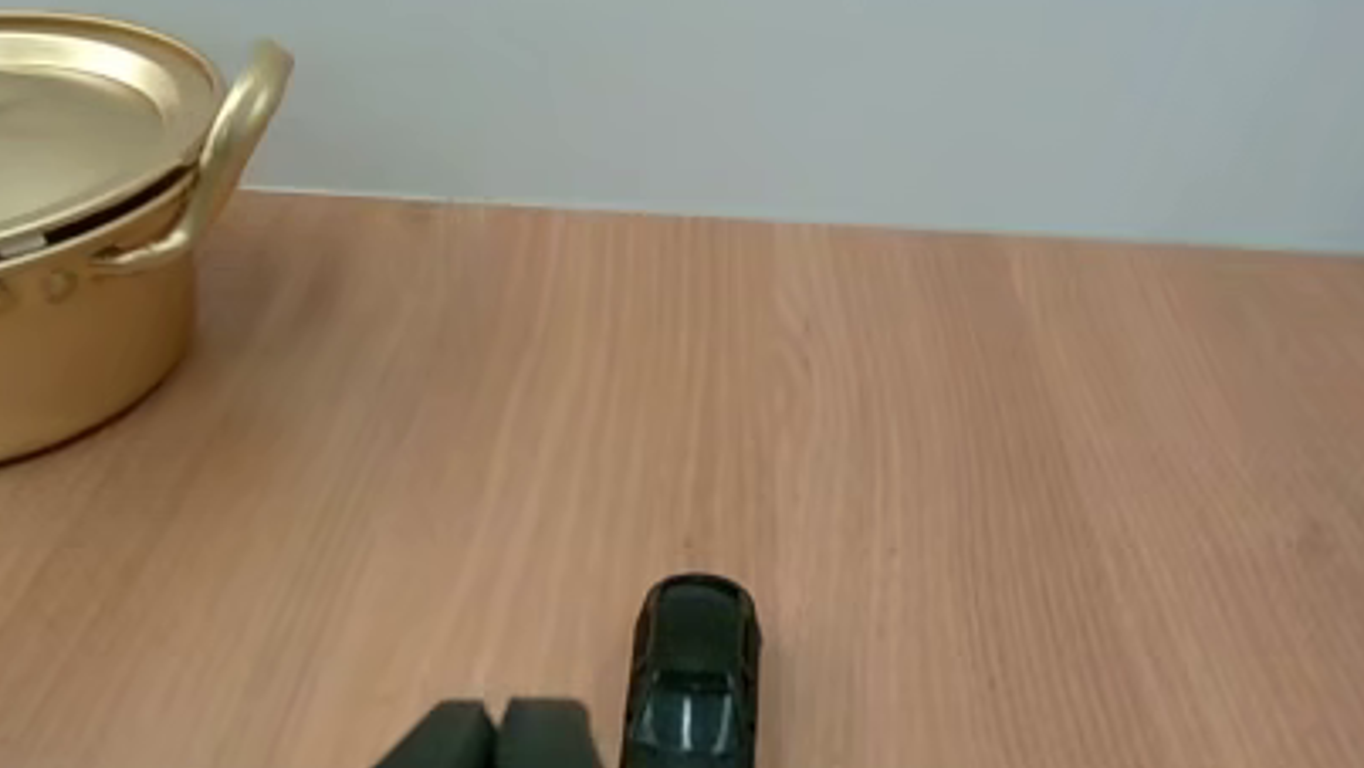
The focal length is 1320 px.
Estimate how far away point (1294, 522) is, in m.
0.347
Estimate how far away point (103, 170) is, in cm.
33.8
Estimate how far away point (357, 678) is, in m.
0.291
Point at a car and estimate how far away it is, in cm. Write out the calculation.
Position in the image: (688, 715)
Edges: (627, 715), (756, 722)
Size in pixels = sqrt((756 - 627)^2 + (722 - 715)^2) = 129 px
Real size: about 2.6 cm
Depth = focal length * real size / size in pixels = 1320 * 2.6 / 129 = 26.6 cm
